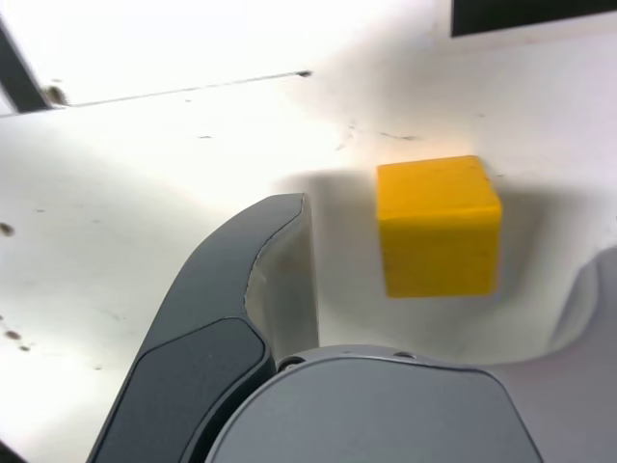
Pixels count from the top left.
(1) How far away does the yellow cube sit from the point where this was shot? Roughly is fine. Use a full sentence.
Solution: The picture puts the yellow cube at a depth of 118 mm.
